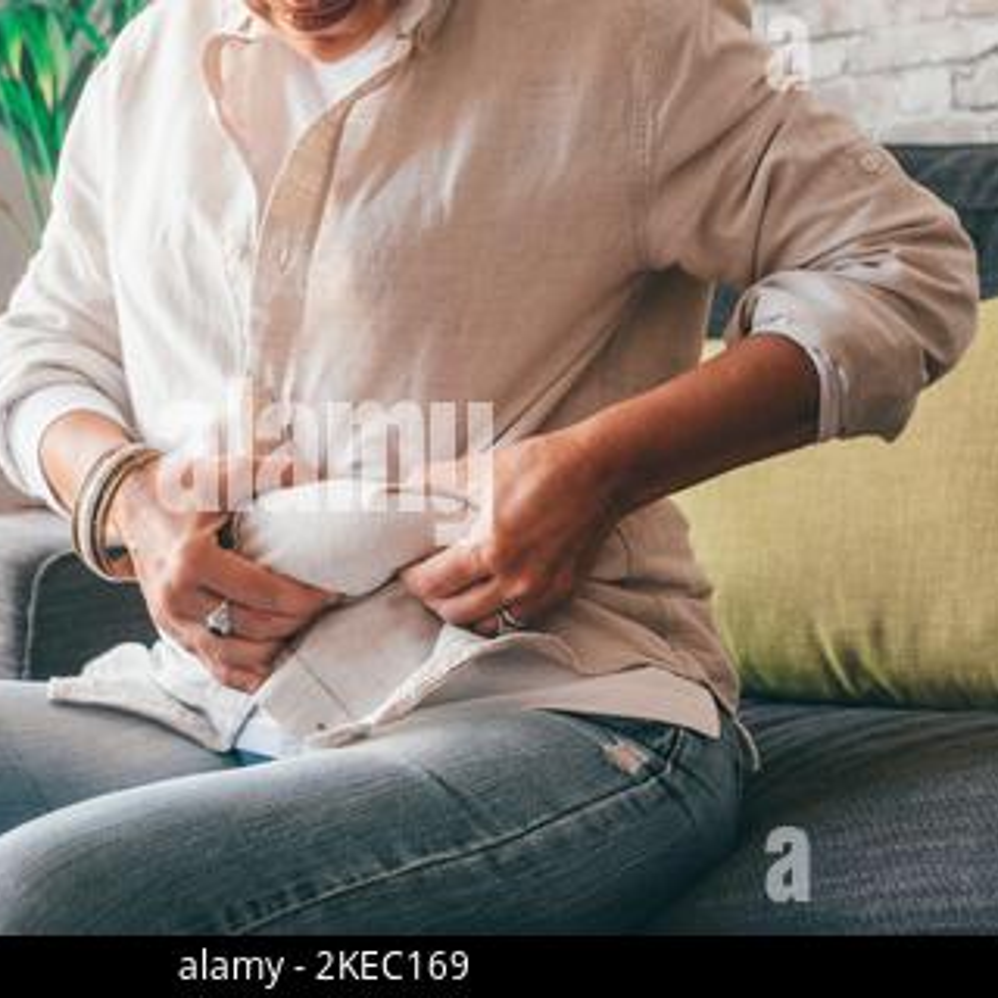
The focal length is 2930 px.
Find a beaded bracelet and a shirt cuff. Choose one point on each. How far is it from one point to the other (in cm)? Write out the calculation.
Beaded bracelet: at (101, 506), depth ≈ 158.2 cm
Shirt cuff: at (38, 428), depth ≈ 164.3 cm
Gap across the image ≈ 5.9 cm
Depth gap = 164.3 - 158.2 = 6.1 cm
Total distance = √(gap across the image² + depth gap²) = √(5.9² + 6.1²) = 8.5 cm
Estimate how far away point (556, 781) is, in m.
1.42
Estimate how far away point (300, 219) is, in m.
1.54
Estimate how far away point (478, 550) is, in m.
1.47
